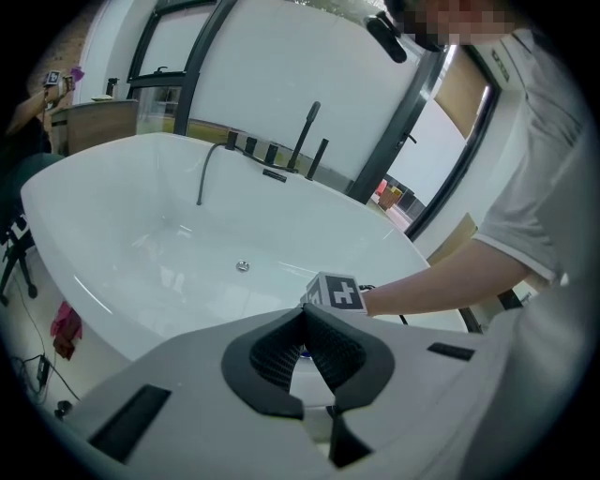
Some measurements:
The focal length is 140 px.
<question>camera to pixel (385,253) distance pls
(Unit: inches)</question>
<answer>25.8 in</answer>
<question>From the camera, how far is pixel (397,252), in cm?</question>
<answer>60.5 cm</answer>
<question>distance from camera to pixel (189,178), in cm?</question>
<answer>52.5 cm</answer>
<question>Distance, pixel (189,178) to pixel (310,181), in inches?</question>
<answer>21.9 in</answer>
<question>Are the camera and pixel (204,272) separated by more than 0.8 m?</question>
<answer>no</answer>
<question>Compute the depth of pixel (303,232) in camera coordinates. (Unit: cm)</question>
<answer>68.0 cm</answer>
